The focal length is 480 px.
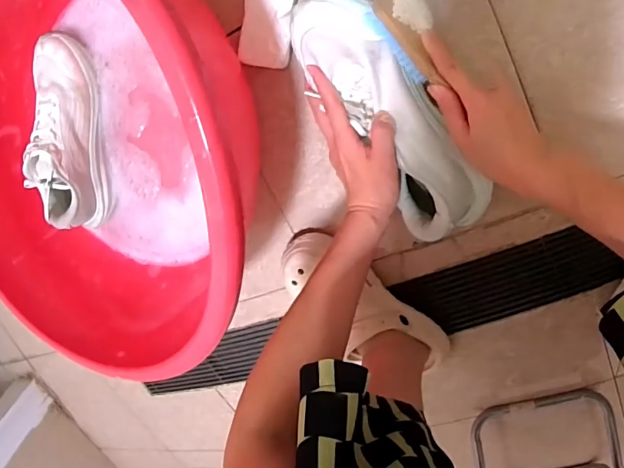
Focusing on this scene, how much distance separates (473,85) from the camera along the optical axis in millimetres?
360

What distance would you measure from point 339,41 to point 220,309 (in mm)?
260

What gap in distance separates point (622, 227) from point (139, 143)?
555 millimetres

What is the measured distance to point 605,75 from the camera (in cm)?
39.3

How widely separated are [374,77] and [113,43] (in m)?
0.354

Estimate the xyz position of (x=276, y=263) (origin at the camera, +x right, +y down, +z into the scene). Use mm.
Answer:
(-49, 40, 641)

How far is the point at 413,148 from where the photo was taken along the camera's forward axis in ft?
1.347

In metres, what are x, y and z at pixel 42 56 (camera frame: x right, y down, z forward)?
(-0.375, -0.208, 0.524)

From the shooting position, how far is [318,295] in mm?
402

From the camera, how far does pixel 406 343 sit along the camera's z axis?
0.551 metres

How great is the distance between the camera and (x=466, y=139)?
1.234 ft

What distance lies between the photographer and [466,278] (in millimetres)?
556

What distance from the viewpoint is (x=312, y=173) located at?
0.552m

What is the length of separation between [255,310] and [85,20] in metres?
0.457

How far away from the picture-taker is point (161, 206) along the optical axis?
2.048 feet

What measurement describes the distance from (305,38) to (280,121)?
0.440ft

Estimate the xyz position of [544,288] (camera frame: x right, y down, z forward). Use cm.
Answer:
(28.1, 7.2, 53.2)
